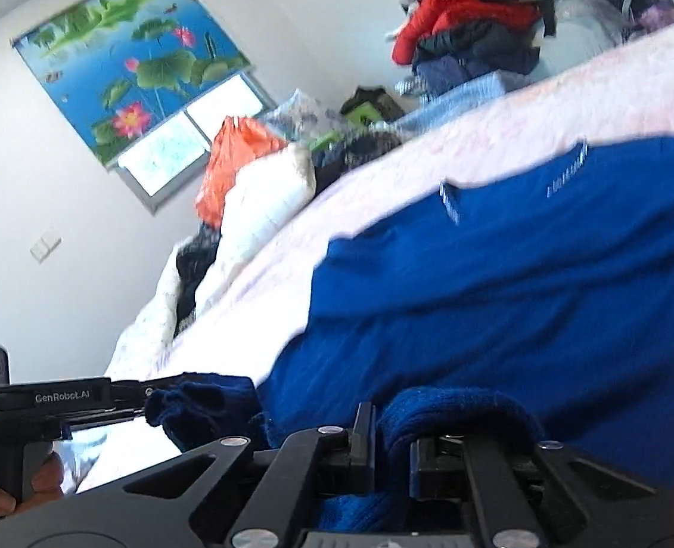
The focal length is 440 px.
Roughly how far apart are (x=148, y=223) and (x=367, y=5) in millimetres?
1815

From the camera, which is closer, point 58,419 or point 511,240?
point 58,419

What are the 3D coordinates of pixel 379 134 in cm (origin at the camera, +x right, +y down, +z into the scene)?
(9.7, -33.6, 103.1)

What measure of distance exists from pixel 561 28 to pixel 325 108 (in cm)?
148.2

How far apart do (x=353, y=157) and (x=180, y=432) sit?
2.889 ft

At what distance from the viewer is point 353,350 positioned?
37.0 centimetres

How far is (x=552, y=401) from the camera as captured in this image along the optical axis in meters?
0.188

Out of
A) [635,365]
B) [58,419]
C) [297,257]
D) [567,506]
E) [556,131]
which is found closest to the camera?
[567,506]

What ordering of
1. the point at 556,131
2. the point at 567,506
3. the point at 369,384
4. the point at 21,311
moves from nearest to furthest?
the point at 567,506 < the point at 369,384 < the point at 556,131 < the point at 21,311

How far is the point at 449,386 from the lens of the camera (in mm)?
247

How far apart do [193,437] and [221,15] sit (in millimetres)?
3062

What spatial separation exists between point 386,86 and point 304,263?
2.436m

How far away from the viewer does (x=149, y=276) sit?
87.18 inches

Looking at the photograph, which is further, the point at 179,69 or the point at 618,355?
the point at 179,69

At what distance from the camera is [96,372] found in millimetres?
1981

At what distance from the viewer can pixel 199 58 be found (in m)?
2.486

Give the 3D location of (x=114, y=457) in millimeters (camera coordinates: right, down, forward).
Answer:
(-379, 292, 628)

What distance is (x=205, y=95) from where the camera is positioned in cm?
251.9

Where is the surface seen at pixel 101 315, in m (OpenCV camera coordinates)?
(-1.213, 0.188, 2.040)

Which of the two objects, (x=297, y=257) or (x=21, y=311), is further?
(x=21, y=311)

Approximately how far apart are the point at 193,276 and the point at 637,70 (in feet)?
3.965

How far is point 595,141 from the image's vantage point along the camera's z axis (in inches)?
14.66

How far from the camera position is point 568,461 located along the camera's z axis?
7.1 cm
